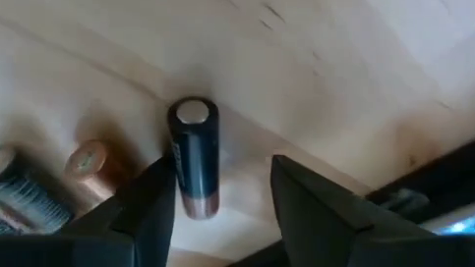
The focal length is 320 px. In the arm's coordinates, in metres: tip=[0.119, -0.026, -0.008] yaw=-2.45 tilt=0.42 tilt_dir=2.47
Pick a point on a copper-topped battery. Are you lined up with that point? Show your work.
Copper-topped battery: pixel (95, 171)
Going straight down, the gripper lands at: (222, 171)
Gap right in the image ≈ -0.039 m
Gap up in the image ≈ 0.015 m
Image right, in the arm's axes = (cos(yaw), sin(yaw)) = (cos(-2.45), sin(-2.45)) = (-0.770, -0.638)
Image up, in the arm's axes = (-sin(yaw), cos(yaw)) = (0.638, -0.770)
Move = gap right * image right + gap up * image up = -0.039 * (-0.770, -0.638) + 0.015 * (0.638, -0.770) = (0.040, 0.013) m
New position = tip + move = (0.119, -0.026) + (0.040, 0.013) = (0.159, -0.013) m
Distance to move = sqrt(0.040^2 + 0.013^2) = 0.042 m
Lined up (within 0.02 m)? 0.042 >= 0.02, so no
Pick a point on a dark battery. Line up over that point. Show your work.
Dark battery: pixel (11, 177)
Going straight down, the gripper lands at: (222, 171)
Gap right in the image ≈ -0.066 m
Gap up in the image ≈ 0.009 m
Image right, in the arm's axes = (cos(yaw), sin(yaw)) = (cos(-2.45), sin(-2.45)) = (-0.770, -0.638)
Image up, in the arm's axes = (-sin(yaw), cos(yaw)) = (0.638, -0.770)
Move = gap right * image right + gap up * image up = -0.066 * (-0.770, -0.638) + 0.009 * (0.638, -0.770) = (0.057, 0.035) m
New position = tip + move = (0.119, -0.026) + (0.057, 0.035) = (0.176, 0.009) m
Distance to move = sqrt(0.057^2 + 0.035^2) = 0.067 m
Lined up already (within 0.02 m)? 0.067 >= 0.02, so no
